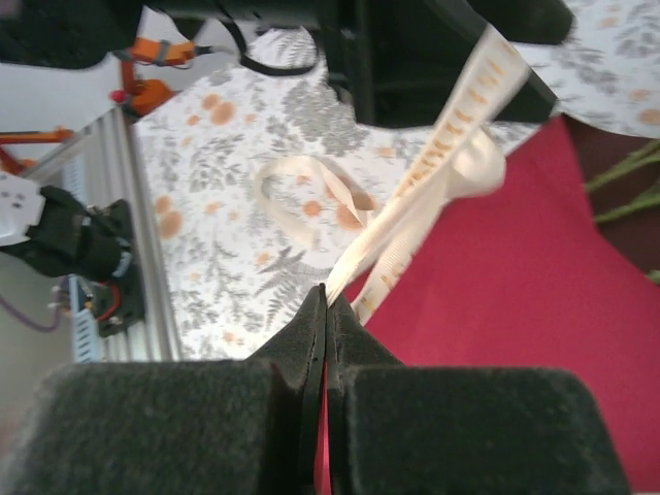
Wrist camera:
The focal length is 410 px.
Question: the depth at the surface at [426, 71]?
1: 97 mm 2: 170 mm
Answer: 2

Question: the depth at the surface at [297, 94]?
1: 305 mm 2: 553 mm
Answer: 2

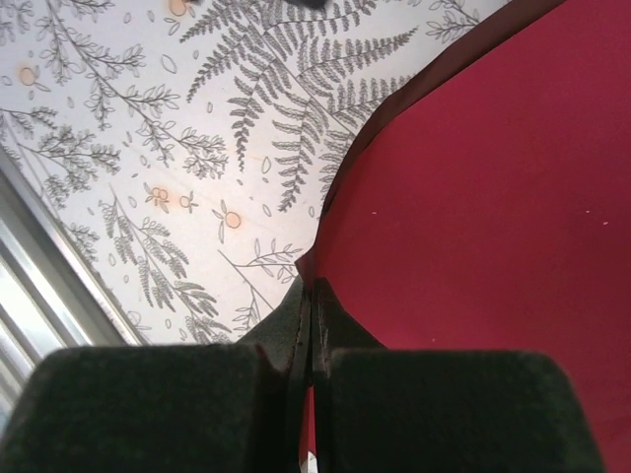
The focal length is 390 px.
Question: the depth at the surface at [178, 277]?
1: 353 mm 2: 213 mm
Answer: 2

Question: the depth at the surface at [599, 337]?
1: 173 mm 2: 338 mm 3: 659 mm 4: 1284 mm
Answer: 1

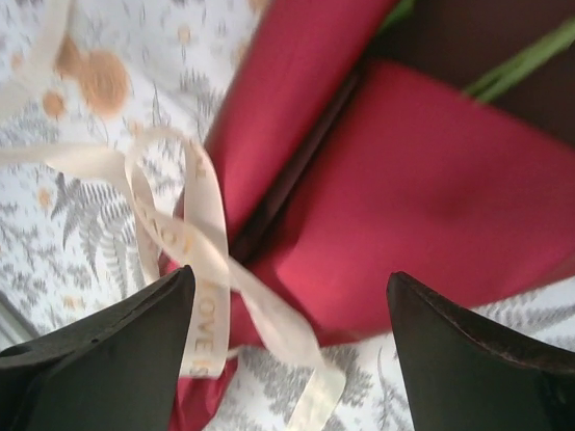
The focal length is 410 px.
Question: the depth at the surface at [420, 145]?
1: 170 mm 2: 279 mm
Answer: 1

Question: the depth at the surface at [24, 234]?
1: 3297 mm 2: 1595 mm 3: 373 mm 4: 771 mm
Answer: 3

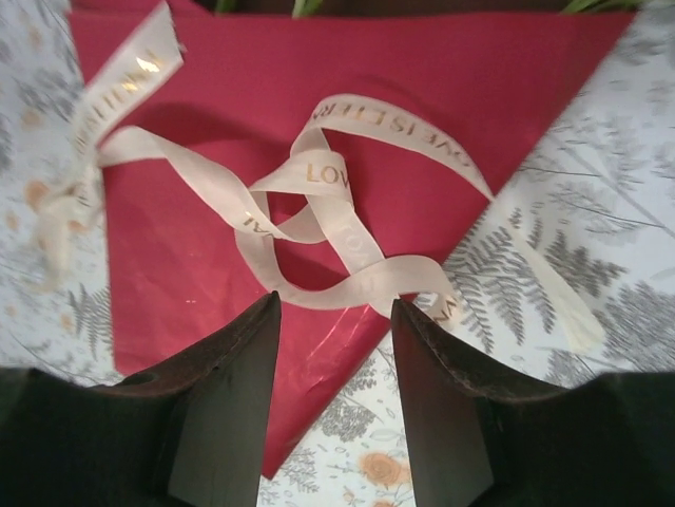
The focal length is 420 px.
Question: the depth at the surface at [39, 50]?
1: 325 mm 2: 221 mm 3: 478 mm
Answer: 1

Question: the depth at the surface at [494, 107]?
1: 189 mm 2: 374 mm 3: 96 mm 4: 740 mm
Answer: 1

